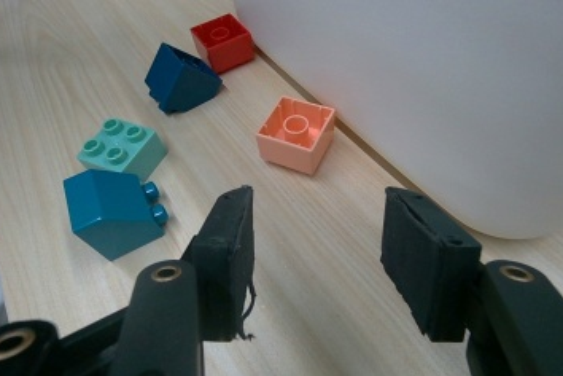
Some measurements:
<question>For my lab report, what is the width of the peach plastic brick at pixel [295, 136]?
(A) 5.7 centimeters
(B) 3.5 centimeters
(C) 14.9 centimeters
(D) 9.2 centimeters</question>
<answer>B</answer>
<question>In three-dimensional space, how far apart are the teal block at pixel [126, 148] and the peach plastic brick at pixel [295, 136]?
(A) 19.2 centimeters
(B) 9.0 centimeters</question>
<answer>B</answer>
<question>For this image, determine the depth of the peach plastic brick at pixel [295, 136].
(A) 6.9 centimeters
(B) 17.6 centimeters
(C) 4.3 centimeters
(D) 11.0 centimeters</question>
<answer>B</answer>
